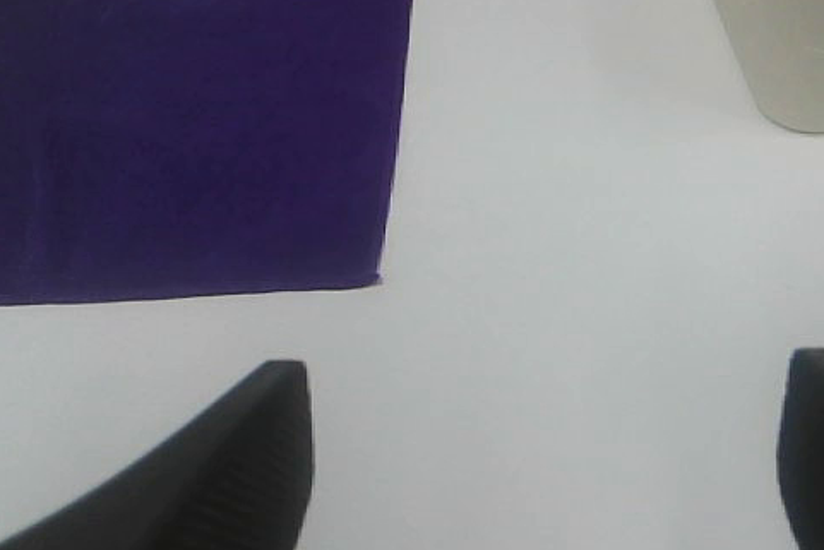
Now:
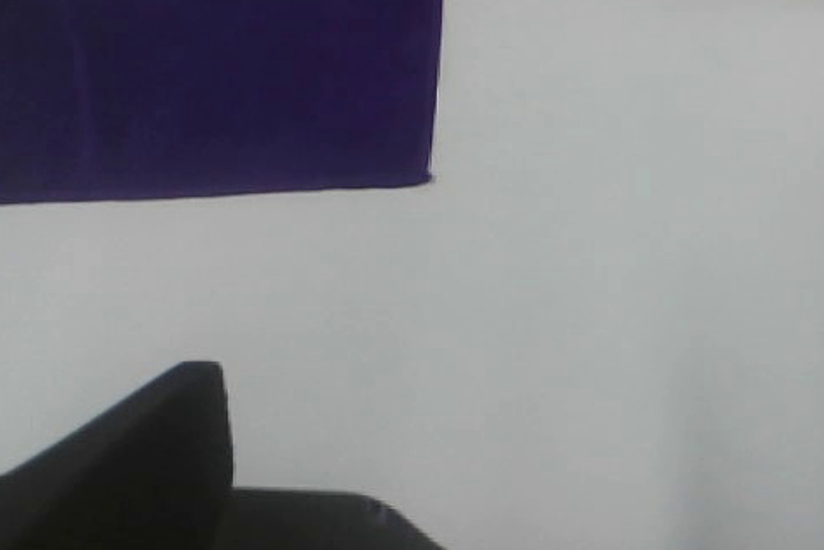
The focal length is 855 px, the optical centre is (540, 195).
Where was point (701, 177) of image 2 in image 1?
[644, 274]
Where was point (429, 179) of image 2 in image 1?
[376, 280]
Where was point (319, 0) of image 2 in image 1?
[281, 123]
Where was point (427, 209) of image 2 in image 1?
[373, 309]
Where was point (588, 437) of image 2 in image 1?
[533, 531]
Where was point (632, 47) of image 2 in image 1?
[577, 161]
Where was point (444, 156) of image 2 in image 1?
[392, 259]
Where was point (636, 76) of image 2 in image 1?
[581, 186]
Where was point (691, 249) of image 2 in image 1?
[636, 340]
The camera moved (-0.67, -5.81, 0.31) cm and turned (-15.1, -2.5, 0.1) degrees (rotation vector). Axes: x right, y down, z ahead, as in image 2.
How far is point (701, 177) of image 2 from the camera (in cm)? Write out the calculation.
Match in image 1: (644, 274)
Lens distortion: small
Without the rotation = (644, 274) rotated by (15.1, 2.5, -0.1) degrees = (684, 47)
Disparity in y = 47 - 177 = -130 px
Pixels from centre = 47 - 195 = -148 px
Depth = (focal length × move down - pixels from centre × move ahead) / disparity = (855 × (-5.81) - (-148) × 0.31) / (-130) = (-4967.55 - (-45.88)) / (-130) = -4921.67 / (-130) = 37.9 cm
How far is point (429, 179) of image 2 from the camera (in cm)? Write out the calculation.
Match in image 1: (376, 280)
Lens distortion: small
Without the rotation = (376, 280) rotated by (15.1, 2.5, -0.1) degrees = (413, 54)
Disparity in y = 54 - 179 = -125 px
Pixels from centre = 54 - 195 = -141 px
Depth = (focal length × move down - pixels from centre × move ahead) / disparity = (855 × (-5.81) - (-141) × 0.31) / (-125) = (-4967.55 - (-43.71)) / (-125) = -4923.84 / (-125) = 39.4 cm
